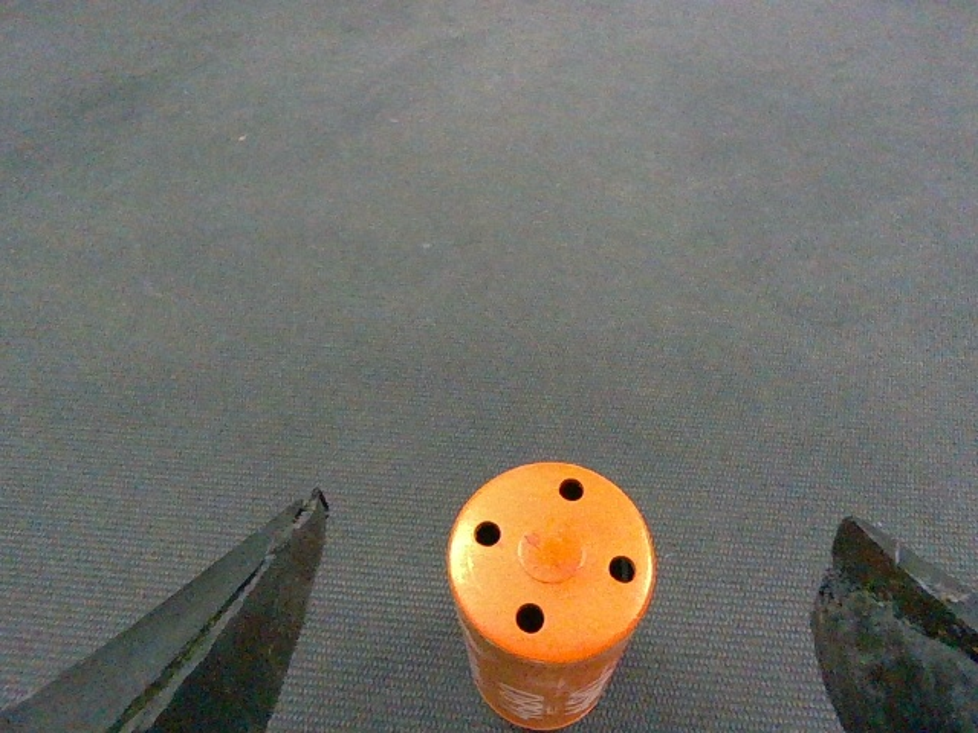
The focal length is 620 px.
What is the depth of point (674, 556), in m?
0.214
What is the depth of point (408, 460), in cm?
24.2
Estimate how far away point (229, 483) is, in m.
0.236
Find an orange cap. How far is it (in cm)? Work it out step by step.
Location: (550, 587)
Endpoints: (458, 618), (655, 568)
Apparent span = √((655 − 458)² + (618 − 568)²) = 203 px
True span ≈ 4.2 cm
Depth = focal length × true span ÷ apparent span = 620 × 4.2 ÷ 203 = 12.8 cm
